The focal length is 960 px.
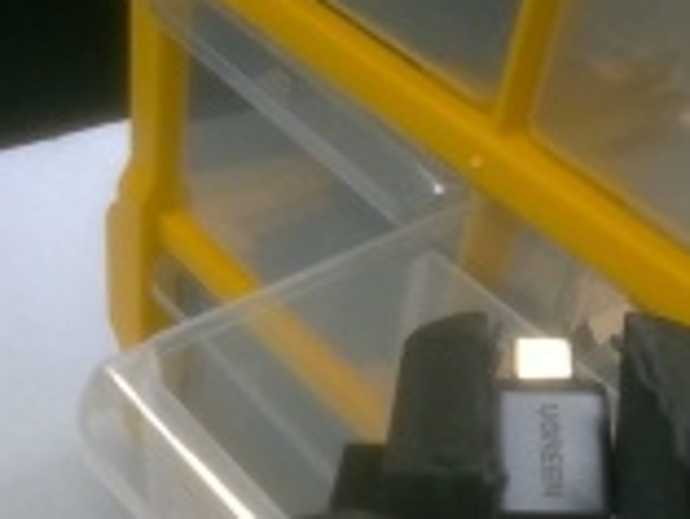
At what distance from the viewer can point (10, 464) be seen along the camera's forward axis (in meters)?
0.384

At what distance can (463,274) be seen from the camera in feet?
0.649

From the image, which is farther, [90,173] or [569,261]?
[90,173]

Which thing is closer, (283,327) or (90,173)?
(283,327)

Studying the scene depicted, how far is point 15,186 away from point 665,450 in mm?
490

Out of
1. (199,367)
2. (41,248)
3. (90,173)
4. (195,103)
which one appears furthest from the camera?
(90,173)

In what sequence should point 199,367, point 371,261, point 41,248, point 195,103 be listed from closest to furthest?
point 199,367
point 371,261
point 195,103
point 41,248

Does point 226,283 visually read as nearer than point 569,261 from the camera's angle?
No

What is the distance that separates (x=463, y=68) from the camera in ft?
0.692

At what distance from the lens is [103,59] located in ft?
1.984

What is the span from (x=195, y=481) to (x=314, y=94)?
0.128 m

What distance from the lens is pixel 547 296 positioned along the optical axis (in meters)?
0.205

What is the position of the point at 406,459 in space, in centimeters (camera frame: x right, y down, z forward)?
(0.5, 1.6, 7.7)

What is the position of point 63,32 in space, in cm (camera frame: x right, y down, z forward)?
(-16.3, -13.2, 59.8)

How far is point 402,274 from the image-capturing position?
7.98 inches

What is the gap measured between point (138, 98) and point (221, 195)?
1.56 inches

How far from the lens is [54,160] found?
1.797 ft

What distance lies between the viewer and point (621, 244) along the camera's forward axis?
184 mm

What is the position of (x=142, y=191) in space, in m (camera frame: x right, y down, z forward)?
(-0.064, -0.021, 0.322)

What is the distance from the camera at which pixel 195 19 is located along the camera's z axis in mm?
267

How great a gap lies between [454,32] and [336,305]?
0.067 meters

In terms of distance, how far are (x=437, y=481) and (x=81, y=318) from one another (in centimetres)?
39.8

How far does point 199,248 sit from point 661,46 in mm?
181
